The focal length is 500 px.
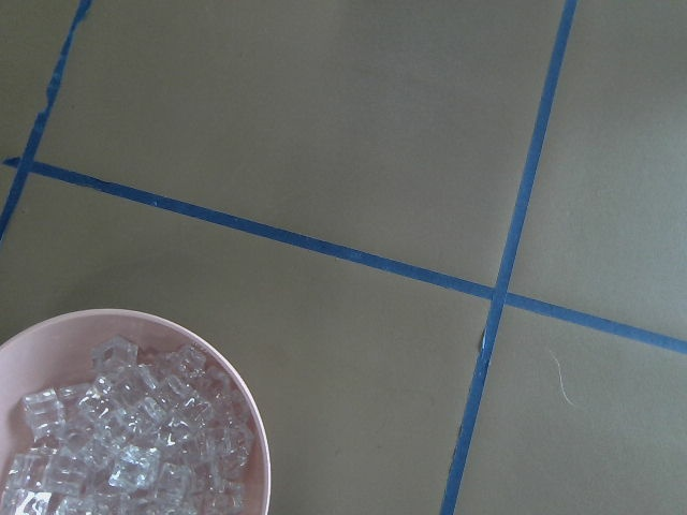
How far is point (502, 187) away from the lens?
41.0cm

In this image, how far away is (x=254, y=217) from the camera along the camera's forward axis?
40.5 centimetres

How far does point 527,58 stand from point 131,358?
15.56 inches

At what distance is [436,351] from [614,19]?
32.5cm

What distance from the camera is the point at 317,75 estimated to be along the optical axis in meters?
0.419

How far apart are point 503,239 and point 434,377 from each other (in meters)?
0.125

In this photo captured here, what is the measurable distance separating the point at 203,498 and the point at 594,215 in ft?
1.210

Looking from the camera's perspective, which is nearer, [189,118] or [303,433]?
[303,433]

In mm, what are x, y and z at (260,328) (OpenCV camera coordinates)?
(-67, 58, 394)

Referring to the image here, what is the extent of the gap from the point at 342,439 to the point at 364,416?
0.024 m

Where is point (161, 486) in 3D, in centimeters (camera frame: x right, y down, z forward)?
(-12.6, 15.9, 34.0)

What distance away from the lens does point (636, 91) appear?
1.380 ft

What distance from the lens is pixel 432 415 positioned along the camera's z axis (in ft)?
1.274

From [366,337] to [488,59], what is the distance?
10.09 inches

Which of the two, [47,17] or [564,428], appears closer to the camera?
[564,428]

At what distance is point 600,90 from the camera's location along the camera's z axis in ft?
1.379

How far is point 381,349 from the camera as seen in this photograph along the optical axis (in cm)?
39.3

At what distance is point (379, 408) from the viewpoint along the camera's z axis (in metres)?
0.388

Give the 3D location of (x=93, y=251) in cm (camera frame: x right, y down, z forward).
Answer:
(-20.2, -0.3, 40.0)

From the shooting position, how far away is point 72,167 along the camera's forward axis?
40.7 cm

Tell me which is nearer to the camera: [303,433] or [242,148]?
[303,433]
